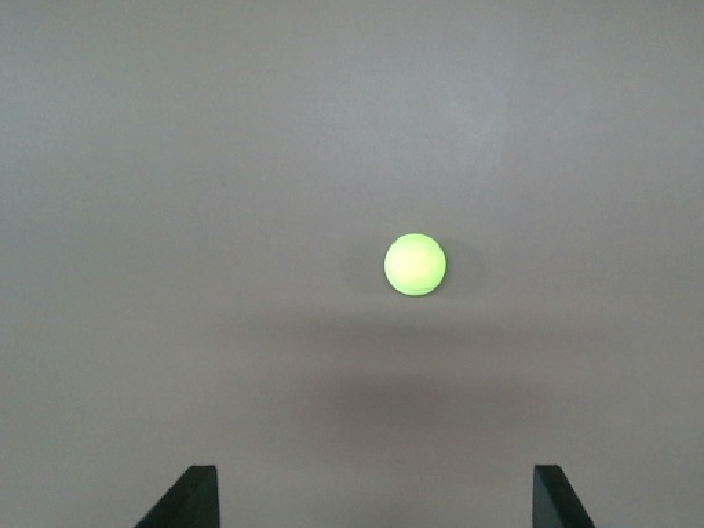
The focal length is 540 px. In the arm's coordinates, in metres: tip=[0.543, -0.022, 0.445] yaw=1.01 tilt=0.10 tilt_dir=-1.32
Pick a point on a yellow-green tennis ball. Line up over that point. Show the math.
Yellow-green tennis ball: at (415, 264)
Where the gripper would land: (429, 270)
Offset right in the picture ≈ -0.015 m
Offset up in the picture ≈ 0.007 m
Picture right, in the arm's axes = (cos(yaw), sin(yaw)) = (cos(1.01), sin(1.01)) = (0.532, 0.847)
Picture up, in the arm's axes = (-sin(yaw), cos(yaw)) = (-0.847, 0.532)
Move = offset right × picture right + offset up × picture up = -0.015 × (0.532, 0.847) + 0.007 × (-0.847, 0.532) = (-0.014, -0.009) m
New position = tip + move = (0.543, -0.022) + (-0.014, -0.009) = (0.529, -0.031) m
Length of the move = √((-0.014)² + (-0.009)²) = 0.017 m
Lined up before the move (within 0.02 m)? 0.017 < 0.02, so yes
